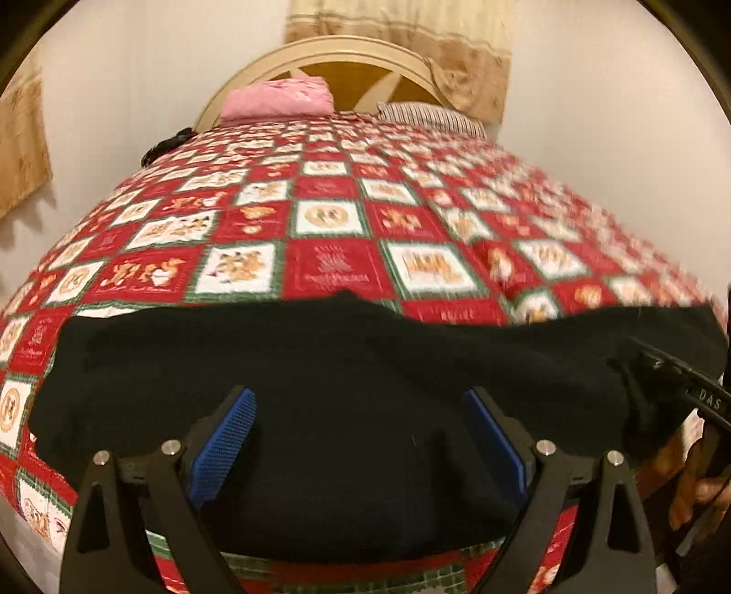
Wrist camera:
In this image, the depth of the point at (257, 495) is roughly 0.100 metres.
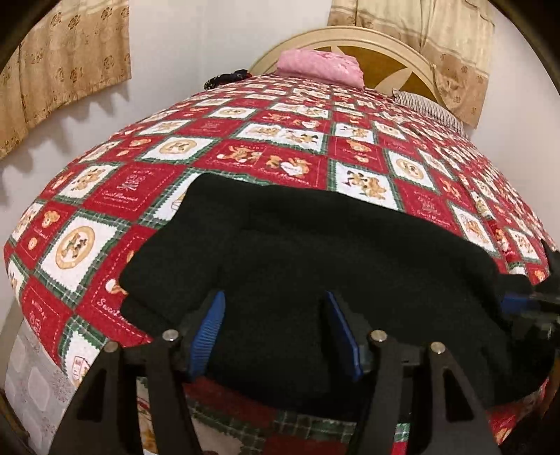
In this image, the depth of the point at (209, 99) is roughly 0.480 metres.
